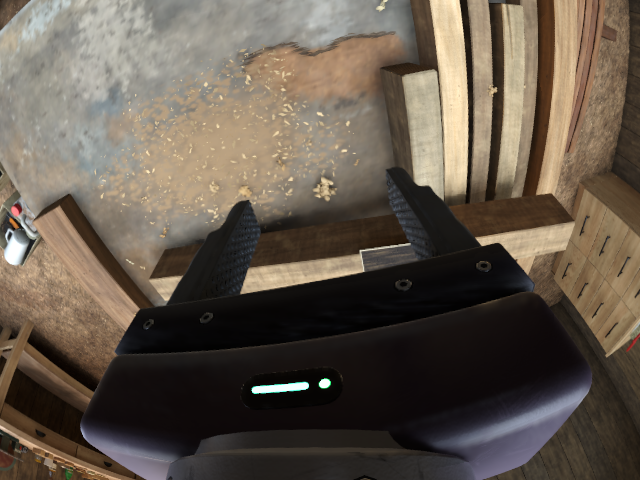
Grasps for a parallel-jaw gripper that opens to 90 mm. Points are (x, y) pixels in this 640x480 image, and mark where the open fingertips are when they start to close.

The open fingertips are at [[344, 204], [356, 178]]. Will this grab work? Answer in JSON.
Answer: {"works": false, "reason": "misses"}

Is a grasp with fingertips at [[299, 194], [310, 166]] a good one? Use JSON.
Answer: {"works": false, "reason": "misses"}

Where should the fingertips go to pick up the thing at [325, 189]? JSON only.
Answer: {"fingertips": [[306, 193], [341, 182]]}

